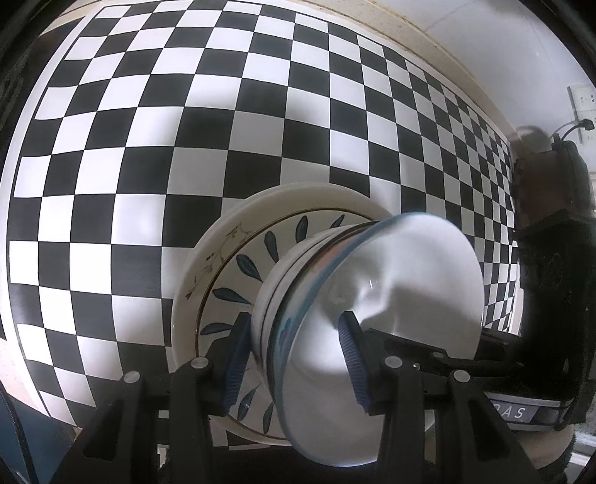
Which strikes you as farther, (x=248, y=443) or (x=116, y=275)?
(x=248, y=443)

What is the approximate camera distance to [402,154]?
24.4 centimetres

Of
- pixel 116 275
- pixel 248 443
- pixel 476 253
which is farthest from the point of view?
pixel 476 253

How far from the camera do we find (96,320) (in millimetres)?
130

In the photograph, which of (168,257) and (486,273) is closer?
(168,257)

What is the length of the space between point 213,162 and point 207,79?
8.7 cm

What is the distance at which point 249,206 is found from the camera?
0.457 feet

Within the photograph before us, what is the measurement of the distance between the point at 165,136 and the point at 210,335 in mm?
155

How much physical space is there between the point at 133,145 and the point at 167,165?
0.125ft

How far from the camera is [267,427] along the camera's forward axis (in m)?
0.135

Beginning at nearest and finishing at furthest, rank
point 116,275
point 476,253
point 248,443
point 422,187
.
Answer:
point 116,275 → point 248,443 → point 422,187 → point 476,253

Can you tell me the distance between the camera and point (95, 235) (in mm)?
134

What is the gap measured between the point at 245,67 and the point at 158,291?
21.3 cm

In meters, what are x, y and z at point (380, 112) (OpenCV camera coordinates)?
(0.096, -0.151, 0.235)

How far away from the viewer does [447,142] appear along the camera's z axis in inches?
11.19

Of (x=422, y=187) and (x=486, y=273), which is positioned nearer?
(x=422, y=187)

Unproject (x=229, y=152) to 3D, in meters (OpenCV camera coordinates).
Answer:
(-0.055, -0.072, 0.176)

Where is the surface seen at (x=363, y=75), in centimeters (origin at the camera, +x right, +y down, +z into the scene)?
(8.0, -20.4, 22.9)

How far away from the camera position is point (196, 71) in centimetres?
16.2

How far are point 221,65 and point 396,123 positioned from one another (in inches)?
8.11

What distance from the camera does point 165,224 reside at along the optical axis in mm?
157

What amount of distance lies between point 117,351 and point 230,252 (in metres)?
0.134

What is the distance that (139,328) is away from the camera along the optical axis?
14.5 centimetres
